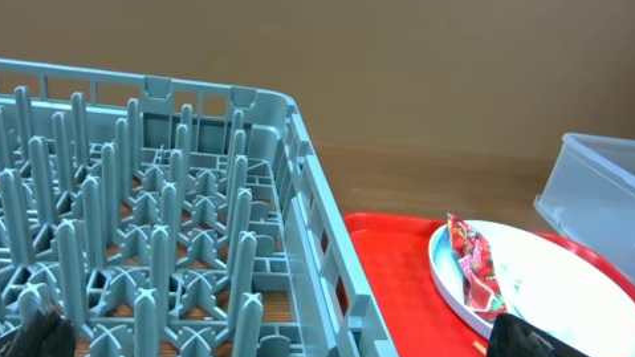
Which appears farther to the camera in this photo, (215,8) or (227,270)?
(215,8)

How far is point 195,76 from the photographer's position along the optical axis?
0.57m

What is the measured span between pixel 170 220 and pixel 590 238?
1.524ft

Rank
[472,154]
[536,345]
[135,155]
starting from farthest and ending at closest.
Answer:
[472,154] → [135,155] → [536,345]

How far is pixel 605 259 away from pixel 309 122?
393mm

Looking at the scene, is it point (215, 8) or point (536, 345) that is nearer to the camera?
point (536, 345)

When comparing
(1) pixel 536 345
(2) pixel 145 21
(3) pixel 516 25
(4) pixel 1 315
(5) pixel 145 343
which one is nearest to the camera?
(1) pixel 536 345

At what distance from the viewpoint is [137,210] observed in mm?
368

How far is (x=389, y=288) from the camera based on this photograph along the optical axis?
1.253 feet

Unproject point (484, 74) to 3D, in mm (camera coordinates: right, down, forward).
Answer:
(247, -154, 664)

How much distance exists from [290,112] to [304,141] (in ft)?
0.29

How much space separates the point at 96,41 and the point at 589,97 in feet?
2.44

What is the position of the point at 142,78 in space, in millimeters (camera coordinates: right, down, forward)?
(-189, -107, 449)

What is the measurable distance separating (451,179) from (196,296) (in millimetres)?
429

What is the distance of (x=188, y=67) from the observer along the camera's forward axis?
1.846ft

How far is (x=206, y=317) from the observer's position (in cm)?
30.0

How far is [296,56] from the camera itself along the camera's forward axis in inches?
23.10

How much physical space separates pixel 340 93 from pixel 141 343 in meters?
0.48

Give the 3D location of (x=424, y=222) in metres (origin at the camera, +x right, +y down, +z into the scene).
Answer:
(0.113, 0.047, 0.469)

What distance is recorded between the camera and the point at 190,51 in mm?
552

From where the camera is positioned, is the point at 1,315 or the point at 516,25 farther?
the point at 516,25

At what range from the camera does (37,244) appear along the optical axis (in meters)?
0.32

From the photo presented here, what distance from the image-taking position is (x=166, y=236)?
0.800 ft
